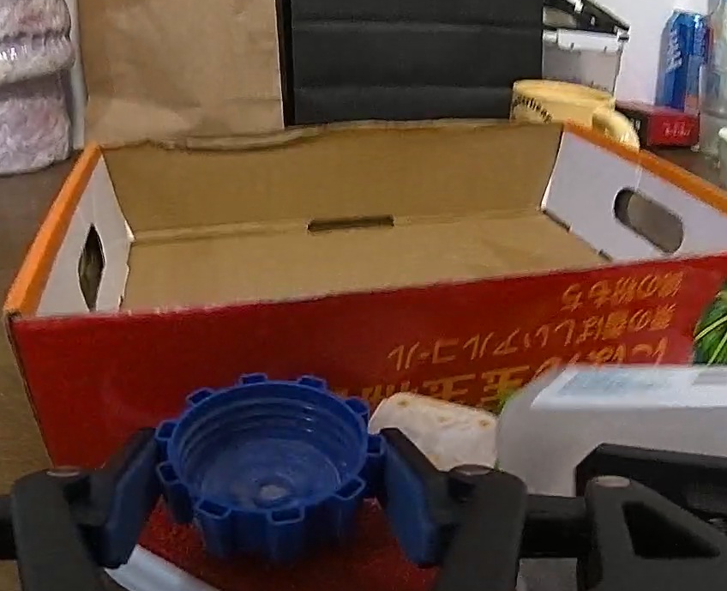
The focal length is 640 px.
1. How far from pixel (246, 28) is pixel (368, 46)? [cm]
Close to 11.8 centimeters.
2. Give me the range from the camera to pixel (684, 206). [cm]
Looks like 32.5 centimeters.
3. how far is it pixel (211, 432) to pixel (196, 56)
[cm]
approx 51.1 centimeters
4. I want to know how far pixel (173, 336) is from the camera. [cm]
Around 18.3 centimeters.
